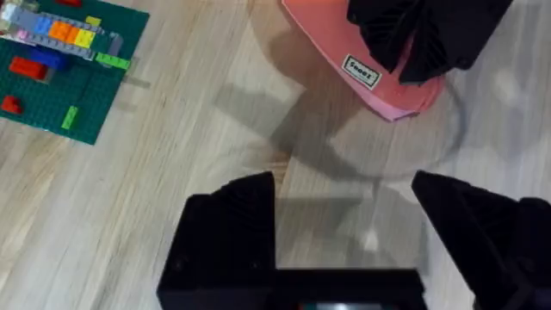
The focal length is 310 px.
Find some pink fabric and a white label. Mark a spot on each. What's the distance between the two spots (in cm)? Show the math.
Pink fabric: pixel (397, 100), depth ≈ 28.5 cm
White label: pixel (366, 76), depth ≈ 28.5 cm
Offset in the image plane ≈ 3.6 cm
Depth offset = 28.5 − 28.5 = 0.0 cm
Distance = √(offset in the image plane² + depth offset²) = √(3.6² + 0.0²) = 3.6 cm
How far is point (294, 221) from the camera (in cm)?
30.1
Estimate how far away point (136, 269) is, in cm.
30.1
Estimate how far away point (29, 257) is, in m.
0.309
